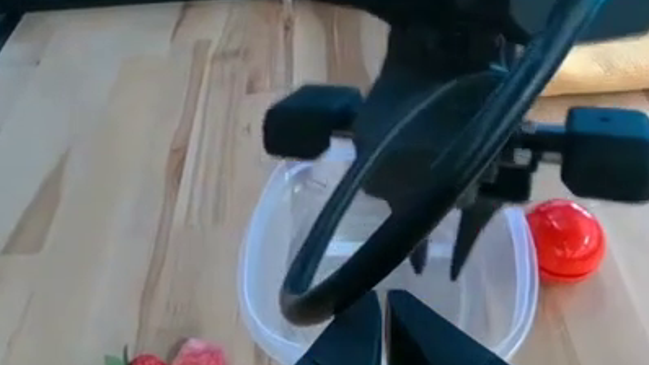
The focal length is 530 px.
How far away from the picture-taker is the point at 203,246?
38.2 centimetres

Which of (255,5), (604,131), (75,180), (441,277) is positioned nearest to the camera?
(604,131)

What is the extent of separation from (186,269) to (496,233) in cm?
21.1

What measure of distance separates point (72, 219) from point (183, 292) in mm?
121

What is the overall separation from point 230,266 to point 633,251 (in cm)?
27.9

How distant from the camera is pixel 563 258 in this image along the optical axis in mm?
326

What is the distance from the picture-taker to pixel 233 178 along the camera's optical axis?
42.9cm

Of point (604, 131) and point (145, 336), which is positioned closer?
point (604, 131)

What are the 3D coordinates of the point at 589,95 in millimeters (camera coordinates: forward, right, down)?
(473, 237, -77)

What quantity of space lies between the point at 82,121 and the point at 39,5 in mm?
231

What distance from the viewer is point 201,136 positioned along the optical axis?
0.47 metres

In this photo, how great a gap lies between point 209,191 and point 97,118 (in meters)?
0.15

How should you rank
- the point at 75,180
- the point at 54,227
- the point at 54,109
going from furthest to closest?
1. the point at 54,109
2. the point at 75,180
3. the point at 54,227

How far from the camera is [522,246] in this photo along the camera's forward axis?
322mm

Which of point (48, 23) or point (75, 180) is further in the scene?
point (48, 23)

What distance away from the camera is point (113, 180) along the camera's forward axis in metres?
0.44

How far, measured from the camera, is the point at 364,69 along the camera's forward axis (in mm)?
521

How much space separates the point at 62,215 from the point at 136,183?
0.06 metres

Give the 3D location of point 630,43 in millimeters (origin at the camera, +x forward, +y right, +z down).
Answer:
(473, 272, -124)

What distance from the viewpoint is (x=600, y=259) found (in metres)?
0.33

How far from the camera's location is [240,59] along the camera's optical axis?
545 mm

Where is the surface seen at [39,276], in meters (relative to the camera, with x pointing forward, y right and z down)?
(0.374, -0.202, 0.067)

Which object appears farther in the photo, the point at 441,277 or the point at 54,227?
the point at 54,227
